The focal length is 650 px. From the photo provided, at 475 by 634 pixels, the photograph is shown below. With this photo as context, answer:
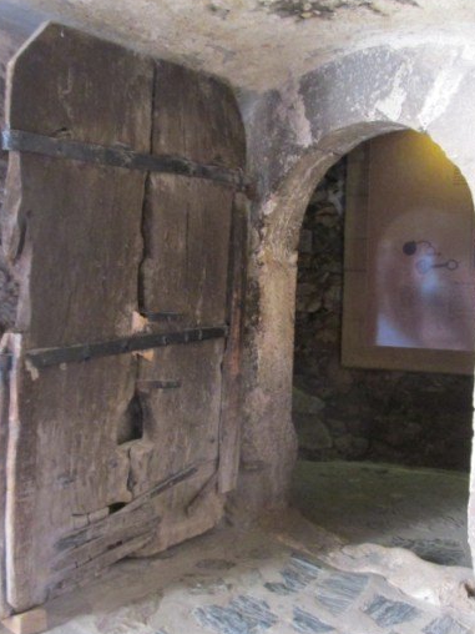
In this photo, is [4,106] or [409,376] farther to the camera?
[409,376]

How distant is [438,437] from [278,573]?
2.39m

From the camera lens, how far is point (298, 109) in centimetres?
249

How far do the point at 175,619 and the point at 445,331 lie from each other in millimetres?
2898

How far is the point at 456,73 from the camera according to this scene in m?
2.05

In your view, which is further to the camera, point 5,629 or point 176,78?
point 176,78

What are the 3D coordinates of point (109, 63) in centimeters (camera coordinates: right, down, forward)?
(-40, -78, 202)

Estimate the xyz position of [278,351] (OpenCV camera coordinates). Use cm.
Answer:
(18, 15, 281)

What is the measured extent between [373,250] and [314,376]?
0.97 metres

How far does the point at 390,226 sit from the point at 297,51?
2.26 m

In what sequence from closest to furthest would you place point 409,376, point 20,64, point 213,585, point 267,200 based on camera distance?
1. point 20,64
2. point 213,585
3. point 267,200
4. point 409,376

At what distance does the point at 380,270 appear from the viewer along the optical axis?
4389 millimetres

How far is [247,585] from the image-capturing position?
7.31ft

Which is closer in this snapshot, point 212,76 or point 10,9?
point 10,9

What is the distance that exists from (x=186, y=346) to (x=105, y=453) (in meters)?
0.49

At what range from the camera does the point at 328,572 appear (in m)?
2.37

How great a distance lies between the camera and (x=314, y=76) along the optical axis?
242 centimetres

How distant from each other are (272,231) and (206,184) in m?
0.43

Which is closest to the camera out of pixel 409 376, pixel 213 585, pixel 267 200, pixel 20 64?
pixel 20 64

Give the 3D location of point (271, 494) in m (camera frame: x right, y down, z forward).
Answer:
(0.15, 0.77, 2.80)

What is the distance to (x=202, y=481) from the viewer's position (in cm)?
249

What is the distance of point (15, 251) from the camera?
182cm

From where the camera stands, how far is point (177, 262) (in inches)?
89.4
